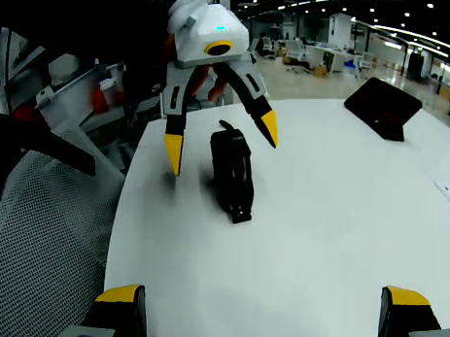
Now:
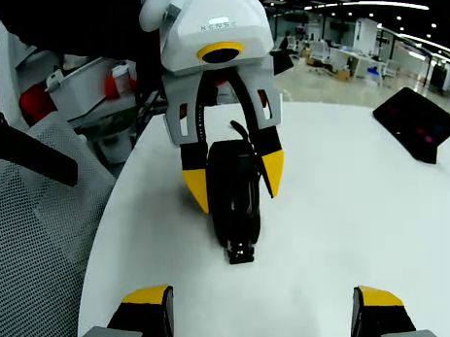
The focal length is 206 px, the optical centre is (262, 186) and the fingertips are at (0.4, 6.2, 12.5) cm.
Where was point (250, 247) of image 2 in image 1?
[247, 209]
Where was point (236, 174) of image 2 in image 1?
[235, 150]
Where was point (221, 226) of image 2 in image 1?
[222, 193]
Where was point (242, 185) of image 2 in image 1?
[239, 157]
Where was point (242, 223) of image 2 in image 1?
[240, 189]
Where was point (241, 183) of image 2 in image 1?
[238, 156]
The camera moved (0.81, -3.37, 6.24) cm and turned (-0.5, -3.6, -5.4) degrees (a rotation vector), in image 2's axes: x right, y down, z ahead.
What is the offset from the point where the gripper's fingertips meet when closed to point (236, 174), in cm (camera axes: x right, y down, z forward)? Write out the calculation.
Same point in image 1: (235, 150)
Lens distortion: small
Corrected for the turn = (235, 150) rotated by (0.5, 3.6, 5.4) degrees = (252, 147)
Parallax in y = 147 − 174 = -27 px
Pixels from centre = 147 − 186 = -39 px
Depth = (focal length × move down − pixels from centre × move ahead) / parallax = (206 × (-3.37) − (-39) × 6.24) / (-27) = (-694.22 − (-243.36)) / (-27) = -450.86 / (-27) = 16.7 cm
Right of the camera = (x − centre x) × depth / focal length = (236 − 262) × 16.7 / 206 = -2.1 cm
Down from the camera = (y − centre y) × depth / focal length = (174 − 186) × 16.7 / 206 = -1.0 cm
From the fingertips = (right, down, depth) − fingertips = (-2.1, -1.0, 16.7) − (0.4, 6.2, 12.5) = (-2.5, -7.2, 4.2) cm
Would the fingertips close on that exact spot? no
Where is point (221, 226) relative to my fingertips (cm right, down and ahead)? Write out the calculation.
Same point in image 1: (222, 193)
Lens distortion: small
Corrected for the turn = (222, 193) rotated by (0.5, 3.6, 5.4) degrees = (235, 188)
Parallax in y = 188 − 226 = -38 px
Pixels from centre = 188 − 186 = 2 px
Depth = (focal length × move down − pixels from centre × move ahead) / parallax = (206 × (-3.37) − 2 × 6.24) / (-38) = (-694.22 − 12.48) / (-38) = -706.7 / (-38) = 18.6 cm
Right of the camera ≈ -3.9 cm
Down from the camera ≈ 3.7 cm
From the fingertips = (right, down, depth) − fingertips = (-3.9, 3.7, 18.6) − (0.4, 6.2, 12.5) = (-4.3, -2.5, 6.1) cm
Would the fingertips close on that exact spot? no
